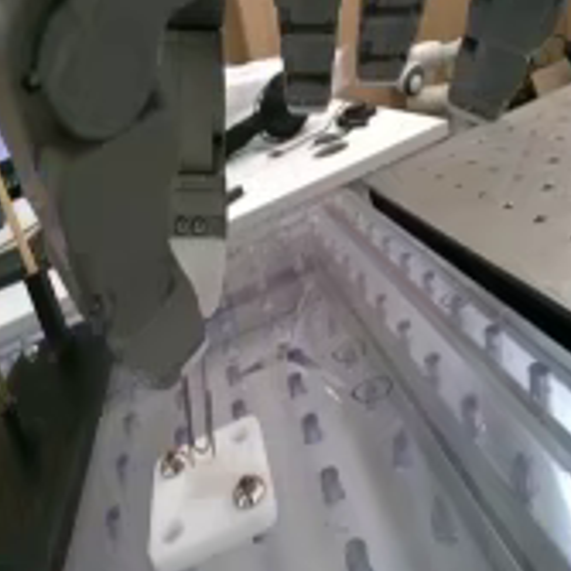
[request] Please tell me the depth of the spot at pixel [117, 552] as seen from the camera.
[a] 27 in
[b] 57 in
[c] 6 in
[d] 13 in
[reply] [c]
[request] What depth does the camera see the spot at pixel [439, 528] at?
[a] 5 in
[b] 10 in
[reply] [a]
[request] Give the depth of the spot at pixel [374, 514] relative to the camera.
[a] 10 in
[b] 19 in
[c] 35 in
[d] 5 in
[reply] [d]
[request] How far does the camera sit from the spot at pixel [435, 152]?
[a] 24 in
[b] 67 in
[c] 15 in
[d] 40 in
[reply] [c]
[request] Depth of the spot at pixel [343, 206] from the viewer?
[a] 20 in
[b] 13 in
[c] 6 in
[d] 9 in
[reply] [b]
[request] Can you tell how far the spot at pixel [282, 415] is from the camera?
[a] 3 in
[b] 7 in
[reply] [b]
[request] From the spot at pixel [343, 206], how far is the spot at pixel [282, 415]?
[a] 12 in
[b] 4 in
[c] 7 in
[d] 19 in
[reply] [c]
